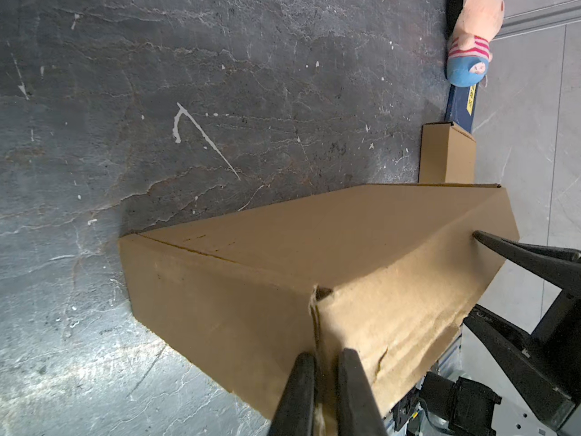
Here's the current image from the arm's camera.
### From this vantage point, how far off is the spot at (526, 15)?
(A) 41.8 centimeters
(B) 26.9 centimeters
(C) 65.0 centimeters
C

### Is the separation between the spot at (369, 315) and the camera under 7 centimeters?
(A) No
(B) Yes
A

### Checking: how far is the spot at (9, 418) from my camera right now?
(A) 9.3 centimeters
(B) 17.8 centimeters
B

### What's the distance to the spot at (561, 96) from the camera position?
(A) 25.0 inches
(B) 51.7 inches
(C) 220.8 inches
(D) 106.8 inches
A

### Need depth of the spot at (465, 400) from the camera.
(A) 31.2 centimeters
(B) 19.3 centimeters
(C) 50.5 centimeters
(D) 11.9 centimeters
C

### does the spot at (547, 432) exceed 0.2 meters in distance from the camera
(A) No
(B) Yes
B

